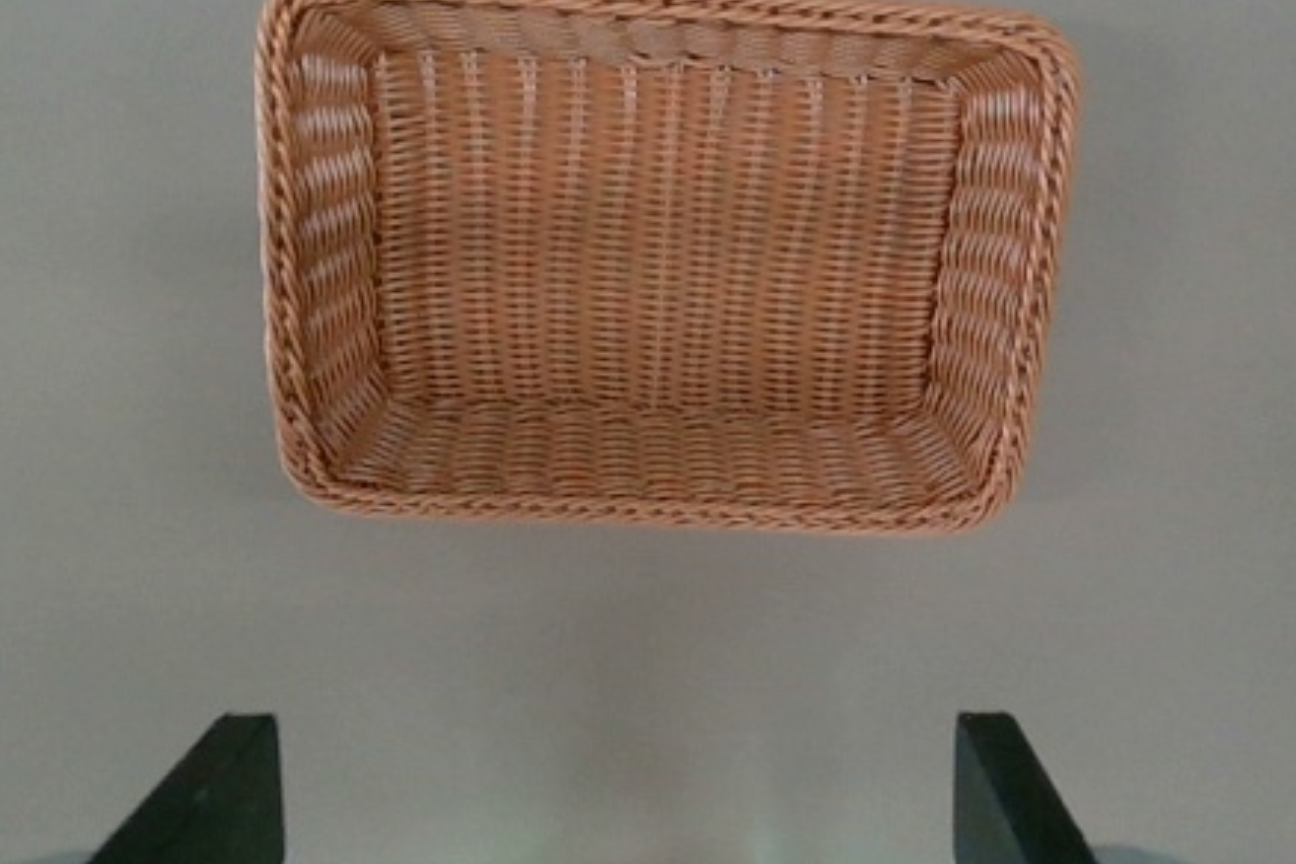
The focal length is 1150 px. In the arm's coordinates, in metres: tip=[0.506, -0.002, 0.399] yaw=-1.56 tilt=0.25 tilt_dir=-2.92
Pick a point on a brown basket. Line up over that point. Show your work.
Brown basket: at (640, 250)
Where the gripper would land: (623, 162)
Gap right in the image ≈ 0.007 m
Gap up in the image ≈ -0.042 m
Image right, in the arm's axes = (cos(yaw), sin(yaw)) = (cos(-1.56), sin(-1.56)) = (0.011, -1.000)
Image up, in the arm's axes = (-sin(yaw), cos(yaw)) = (1.000, 0.011)
Move = gap right · image right + gap up · image up = 0.007 · (0.011, -1.000) + (-0.042) · (1.000, 0.011) = (-0.042, -0.007) m
Goal = tip + move = (0.506, -0.002) + (-0.042, -0.007) = (0.464, -0.009) m
Distance to move = √((-0.042)² + (-0.007)²) = 0.043 m
Already lined up (within 0.02 m)? 0.043 ≥ 0.02, so no
